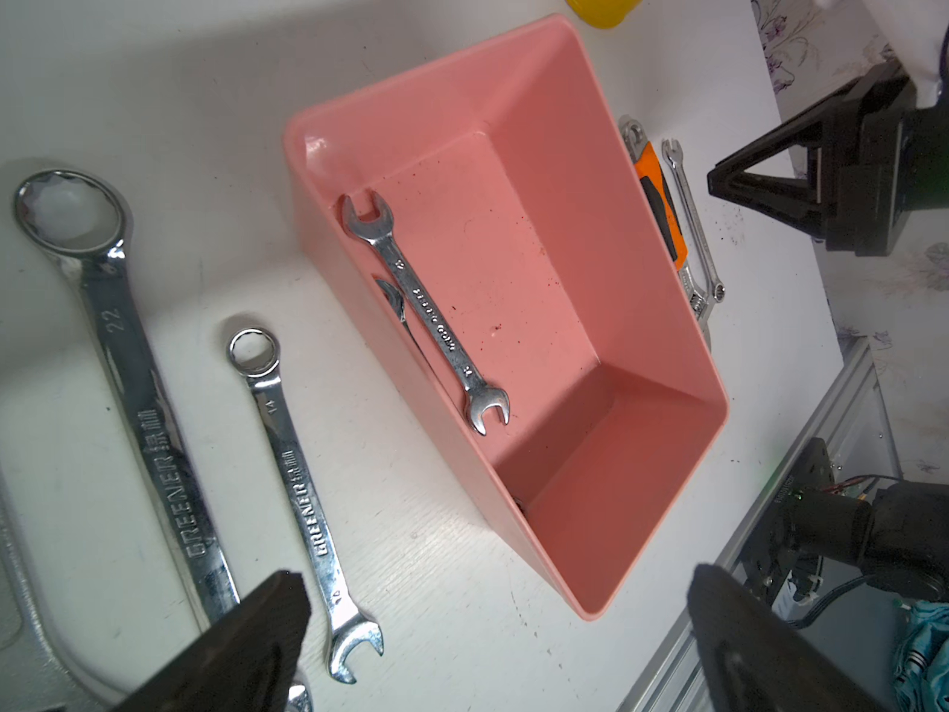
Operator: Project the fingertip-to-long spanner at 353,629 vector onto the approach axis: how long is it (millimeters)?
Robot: Looks like 66 mm.
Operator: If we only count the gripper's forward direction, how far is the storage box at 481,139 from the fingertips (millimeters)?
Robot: 233 mm ahead.
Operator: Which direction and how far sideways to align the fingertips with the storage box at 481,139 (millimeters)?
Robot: Something like 13 mm left.
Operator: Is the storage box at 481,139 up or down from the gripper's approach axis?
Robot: Move the gripper up.
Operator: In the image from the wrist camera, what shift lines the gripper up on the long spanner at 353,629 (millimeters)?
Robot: Slide 77 mm left and 125 mm down.
